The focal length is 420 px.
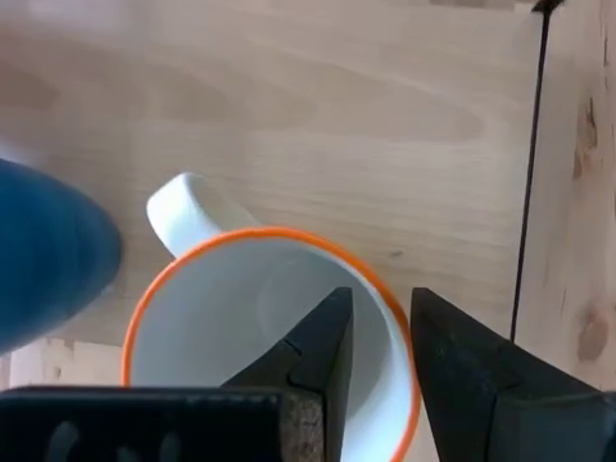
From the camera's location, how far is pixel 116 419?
0.123ft

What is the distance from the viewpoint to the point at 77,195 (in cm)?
21.7

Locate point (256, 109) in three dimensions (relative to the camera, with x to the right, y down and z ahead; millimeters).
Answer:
(-27, -65, 226)

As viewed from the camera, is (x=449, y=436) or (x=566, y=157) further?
(x=566, y=157)

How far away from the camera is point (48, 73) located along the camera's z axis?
0.245 metres

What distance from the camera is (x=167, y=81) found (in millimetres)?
234

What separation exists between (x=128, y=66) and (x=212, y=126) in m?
0.058

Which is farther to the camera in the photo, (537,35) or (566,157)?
(566,157)

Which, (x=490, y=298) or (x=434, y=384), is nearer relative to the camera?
(x=434, y=384)

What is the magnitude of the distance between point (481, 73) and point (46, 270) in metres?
0.217

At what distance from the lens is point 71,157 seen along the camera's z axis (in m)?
0.243

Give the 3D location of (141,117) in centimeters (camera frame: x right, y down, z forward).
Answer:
(-9.0, -6.2, 23.6)

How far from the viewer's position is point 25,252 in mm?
160

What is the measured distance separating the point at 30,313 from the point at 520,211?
222mm

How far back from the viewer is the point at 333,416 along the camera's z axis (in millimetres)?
64

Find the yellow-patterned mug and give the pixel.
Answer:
[262,326]

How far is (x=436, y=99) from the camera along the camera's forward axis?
0.690 ft

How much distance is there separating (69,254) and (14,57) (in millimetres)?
138
